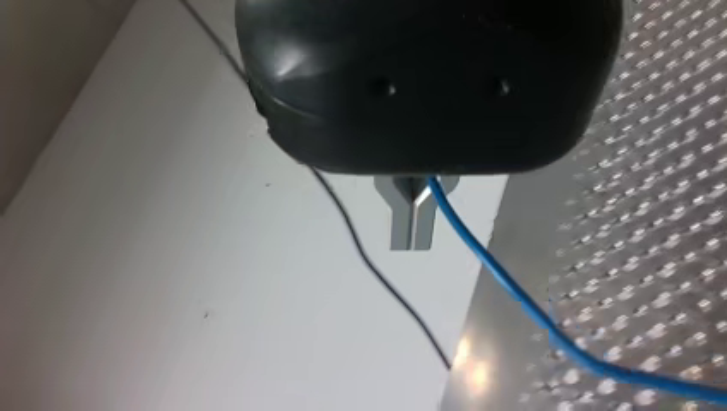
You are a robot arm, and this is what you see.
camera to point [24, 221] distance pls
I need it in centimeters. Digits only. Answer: 194.7
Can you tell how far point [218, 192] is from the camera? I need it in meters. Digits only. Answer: 1.570
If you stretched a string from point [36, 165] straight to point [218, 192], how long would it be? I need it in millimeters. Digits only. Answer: 1026
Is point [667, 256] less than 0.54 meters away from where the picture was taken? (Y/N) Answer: Y
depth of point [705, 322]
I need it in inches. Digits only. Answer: 11.8
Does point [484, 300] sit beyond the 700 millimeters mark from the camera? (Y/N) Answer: N
